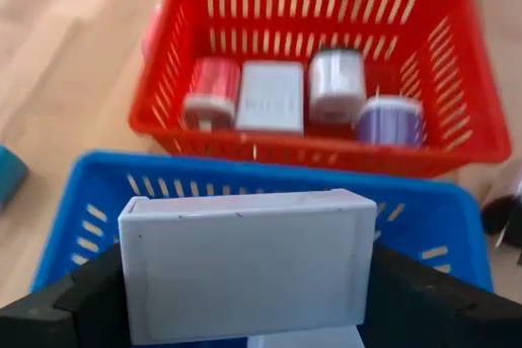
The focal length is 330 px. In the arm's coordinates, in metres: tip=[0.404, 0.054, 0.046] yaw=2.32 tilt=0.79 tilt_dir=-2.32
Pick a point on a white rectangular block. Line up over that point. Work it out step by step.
White rectangular block: at (247, 265)
Going straight down, the gripper lands at: (244, 242)
Gap right in the image ≈ 0.000 m
Gap up in the image ≈ -0.013 m
Image right, in the arm's axes = (cos(yaw), sin(yaw)) = (cos(2.32), sin(2.32)) = (-0.681, 0.732)
Image up, in the arm's axes = (-sin(yaw), cos(yaw)) = (-0.732, -0.681)
Move = gap right × image right + gap up × image up = 0.000 × (-0.681, 0.732) + (-0.013) × (-0.732, -0.681) = (0.010, 0.009) m
New position = tip + move = (0.404, 0.054) + (0.010, 0.009) = (0.414, 0.063) m
Length of the move = √(0.010² + 0.009²) = 0.013 m
Lined up to begin with (within 0.02 m)? 0.013 < 0.02, so yes
